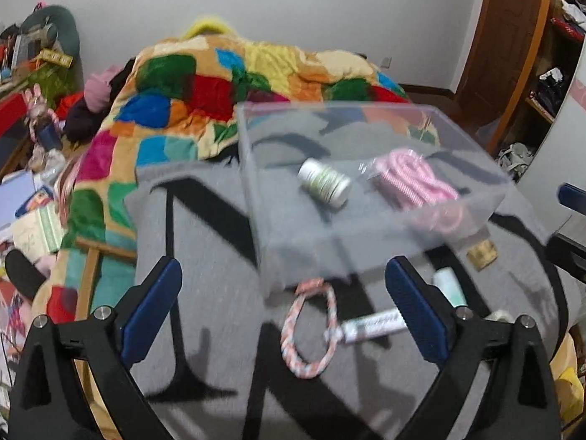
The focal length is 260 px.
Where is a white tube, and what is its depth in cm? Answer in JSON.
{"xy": [374, 325], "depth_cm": 15.4}
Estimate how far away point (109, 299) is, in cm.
25.9
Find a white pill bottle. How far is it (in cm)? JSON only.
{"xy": [324, 181], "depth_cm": 24.1}
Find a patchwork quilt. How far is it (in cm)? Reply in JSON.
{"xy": [209, 93], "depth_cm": 60.5}
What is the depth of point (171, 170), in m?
0.427
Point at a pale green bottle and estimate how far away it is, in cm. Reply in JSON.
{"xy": [449, 287], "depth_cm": 17.2}
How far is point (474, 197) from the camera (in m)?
0.167
